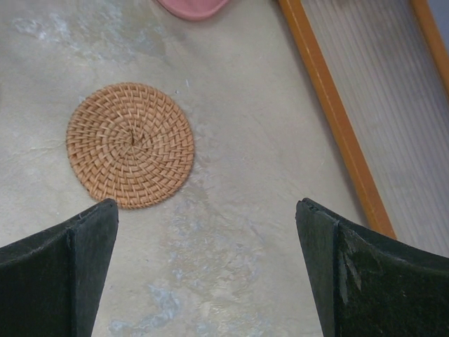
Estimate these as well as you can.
Query: Which half of the frame is the worse place to drop a tool that must not touch the woven disc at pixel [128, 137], right or left?
Result: left
Query: Measuring x from the photo's centre, increasing to the right, is the woven disc's horizontal error negative or positive?
Result: negative
